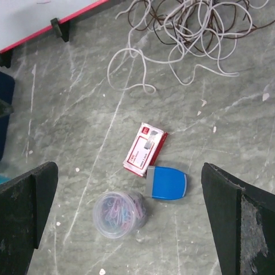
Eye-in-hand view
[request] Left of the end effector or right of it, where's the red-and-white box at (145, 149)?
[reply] right
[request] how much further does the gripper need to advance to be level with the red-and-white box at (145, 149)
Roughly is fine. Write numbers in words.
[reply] thirteen centimetres
